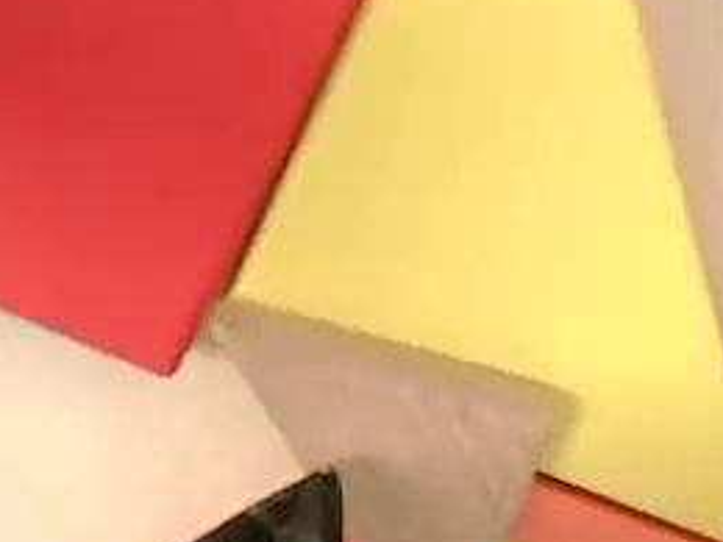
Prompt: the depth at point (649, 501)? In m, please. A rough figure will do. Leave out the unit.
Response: 0.14

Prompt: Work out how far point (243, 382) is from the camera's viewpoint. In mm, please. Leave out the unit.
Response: 138

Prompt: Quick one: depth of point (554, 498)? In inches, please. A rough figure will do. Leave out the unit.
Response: 5

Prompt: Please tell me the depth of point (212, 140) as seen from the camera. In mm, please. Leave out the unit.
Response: 122

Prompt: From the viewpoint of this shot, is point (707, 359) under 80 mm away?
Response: No.

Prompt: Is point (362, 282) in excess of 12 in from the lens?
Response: No.

